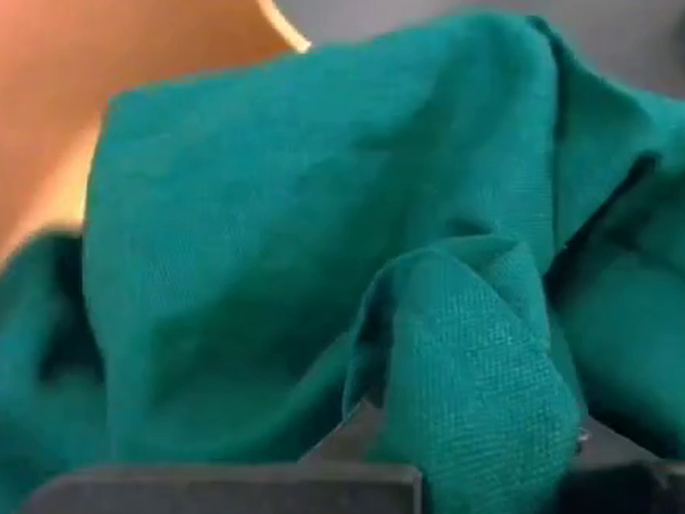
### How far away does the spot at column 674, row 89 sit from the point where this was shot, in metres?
0.321

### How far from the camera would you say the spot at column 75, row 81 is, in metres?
0.215

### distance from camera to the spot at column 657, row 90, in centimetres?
31.7

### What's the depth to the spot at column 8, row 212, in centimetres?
21.4

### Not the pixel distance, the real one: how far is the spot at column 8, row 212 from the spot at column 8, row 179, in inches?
0.5

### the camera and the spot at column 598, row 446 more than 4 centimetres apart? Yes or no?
yes

